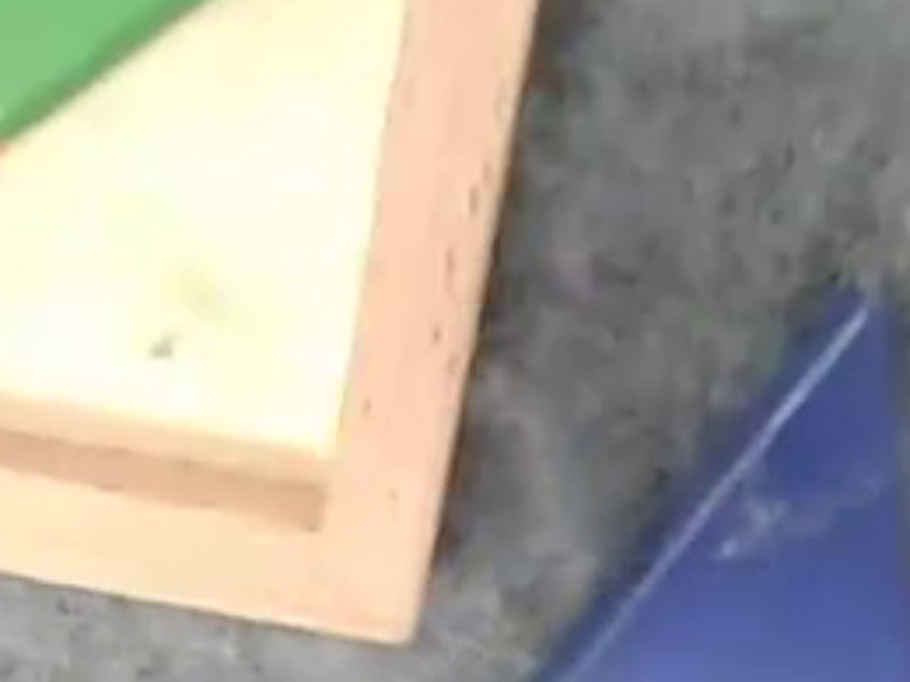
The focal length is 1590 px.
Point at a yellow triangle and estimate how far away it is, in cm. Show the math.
Location: (145, 271)
Endpoints: (71, 106), (319, 449)
Size in the image = sqrt((319 - 71)^2 + (449 - 106)^2) = 423 px
Real size: about 3.4 cm
Depth = focal length * real size / size in the image = 1590 * 3.4 / 423 = 12.8 cm
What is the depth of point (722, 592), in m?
0.14
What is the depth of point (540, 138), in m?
0.13
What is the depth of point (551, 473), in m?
0.14
